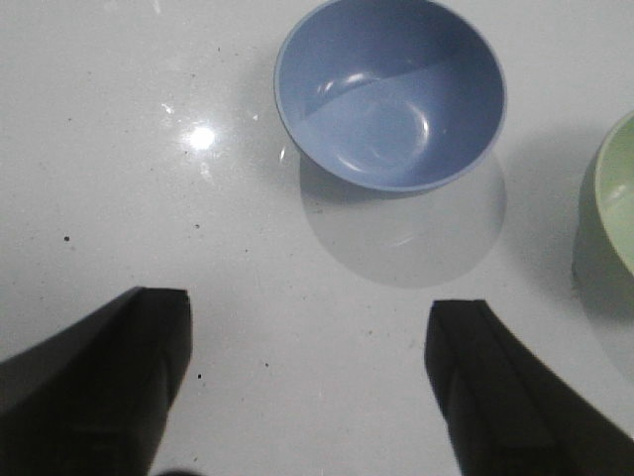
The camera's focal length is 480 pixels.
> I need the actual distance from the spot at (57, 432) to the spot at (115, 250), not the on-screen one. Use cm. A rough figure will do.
24 cm
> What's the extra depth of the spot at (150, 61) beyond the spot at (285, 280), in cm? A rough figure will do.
5 cm
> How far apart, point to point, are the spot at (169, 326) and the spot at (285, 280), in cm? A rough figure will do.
20 cm
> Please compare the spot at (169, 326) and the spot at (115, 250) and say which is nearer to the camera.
the spot at (169, 326)
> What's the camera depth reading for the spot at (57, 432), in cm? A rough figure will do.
7 cm
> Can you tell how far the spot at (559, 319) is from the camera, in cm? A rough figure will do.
29 cm
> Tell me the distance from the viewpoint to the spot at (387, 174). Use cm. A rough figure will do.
32 cm
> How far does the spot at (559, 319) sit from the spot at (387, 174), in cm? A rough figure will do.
14 cm
